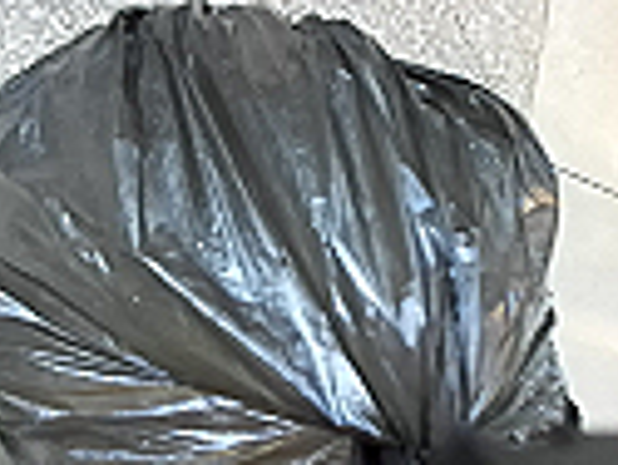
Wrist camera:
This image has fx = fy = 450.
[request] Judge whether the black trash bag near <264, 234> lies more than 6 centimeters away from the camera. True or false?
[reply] true
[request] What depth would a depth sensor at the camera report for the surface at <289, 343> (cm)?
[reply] 12.7
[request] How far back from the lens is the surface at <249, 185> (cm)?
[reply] 13.8
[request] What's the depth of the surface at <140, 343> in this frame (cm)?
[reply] 14.3
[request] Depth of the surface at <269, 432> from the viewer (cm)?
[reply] 12.9
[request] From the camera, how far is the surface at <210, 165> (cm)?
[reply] 14.1
